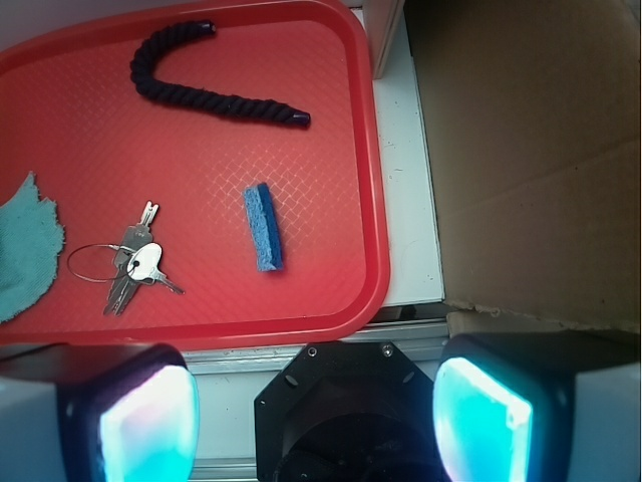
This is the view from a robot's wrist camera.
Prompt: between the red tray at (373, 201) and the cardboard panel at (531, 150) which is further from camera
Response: The red tray is further.

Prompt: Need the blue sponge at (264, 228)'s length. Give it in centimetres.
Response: Maybe 7.3 cm.

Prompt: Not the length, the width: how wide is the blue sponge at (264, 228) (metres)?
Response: Somewhere near 0.023 m.

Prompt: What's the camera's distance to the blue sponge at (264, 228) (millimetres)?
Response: Estimated at 274 mm.

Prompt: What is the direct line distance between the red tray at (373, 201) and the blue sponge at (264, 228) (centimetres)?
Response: Estimated: 9.5 cm.

